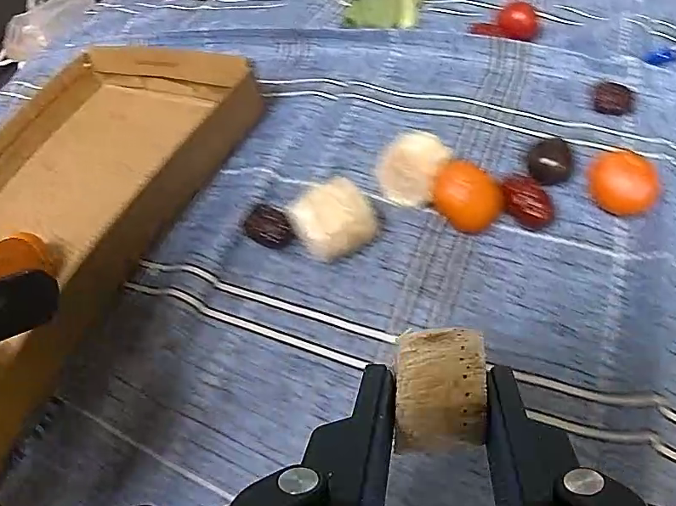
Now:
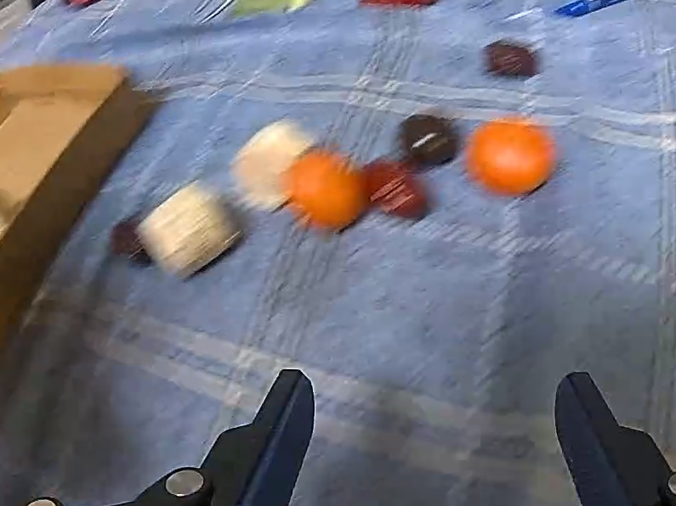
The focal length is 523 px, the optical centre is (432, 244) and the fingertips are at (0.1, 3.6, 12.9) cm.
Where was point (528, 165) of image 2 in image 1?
[642, 191]
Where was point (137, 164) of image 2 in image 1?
[256, 156]
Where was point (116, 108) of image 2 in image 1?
[241, 98]
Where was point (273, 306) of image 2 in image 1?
[416, 295]
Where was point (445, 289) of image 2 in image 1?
[569, 290]
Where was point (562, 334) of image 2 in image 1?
[665, 332]
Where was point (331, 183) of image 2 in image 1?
[474, 192]
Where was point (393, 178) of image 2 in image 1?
[522, 193]
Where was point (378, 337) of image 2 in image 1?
[513, 327]
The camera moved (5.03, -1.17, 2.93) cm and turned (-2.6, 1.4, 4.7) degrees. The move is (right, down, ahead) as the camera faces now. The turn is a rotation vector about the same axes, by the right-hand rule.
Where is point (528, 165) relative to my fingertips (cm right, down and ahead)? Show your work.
Same point in image 1: (642, 191)
Lens distortion: too large to triangulate
Depth by eye ≈ 19.9 cm
Right of the camera = (x − centre x) × depth / focal length = (528 − 432) × 19.9 / 523 = 3.7 cm
Down from the camera = (y − centre y) × depth / focal length = (165 − 244) × 19.9 / 523 = -3.0 cm
Offset = (right, down, depth) − fingertips = (3.7, -3.0, 19.9) − (0.1, 3.6, 12.9) = (3.6, -6.6, 7.0) cm
Between the fingers? no
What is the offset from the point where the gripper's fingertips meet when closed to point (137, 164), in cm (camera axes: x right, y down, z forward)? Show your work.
Same point in image 1: (256, 156)
Lens distortion: too large to triangulate
Depth by eye ≈ 25.5 cm
Right of the camera ≈ -16.4 cm
Down from the camera ≈ -4.5 cm
Offset = (right, down, depth) − fingertips = (-16.4, -4.5, 25.5) − (0.1, 3.6, 12.9) = (-16.5, -8.1, 12.6) cm
Between the fingers? no
